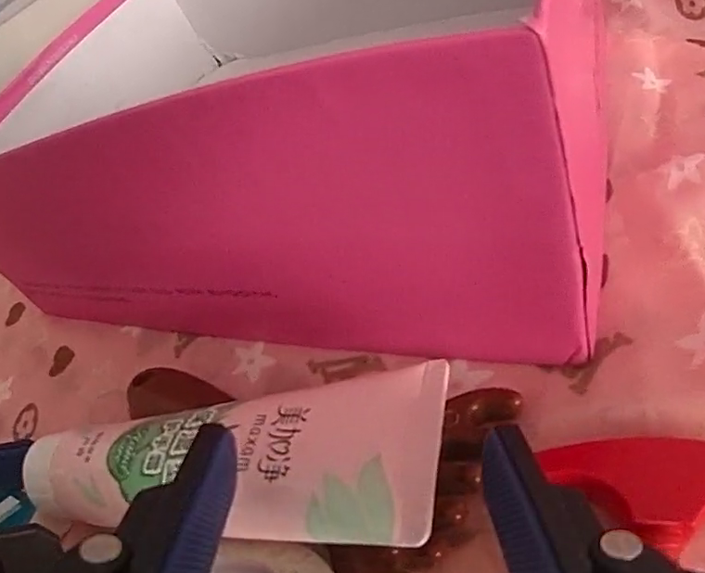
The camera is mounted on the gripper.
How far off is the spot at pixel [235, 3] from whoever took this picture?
The depth is 358 mm.

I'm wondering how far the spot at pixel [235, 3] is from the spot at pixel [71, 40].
~118 mm

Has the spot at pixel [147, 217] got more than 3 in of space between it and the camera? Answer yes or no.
Yes

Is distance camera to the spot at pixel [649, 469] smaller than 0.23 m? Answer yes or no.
Yes

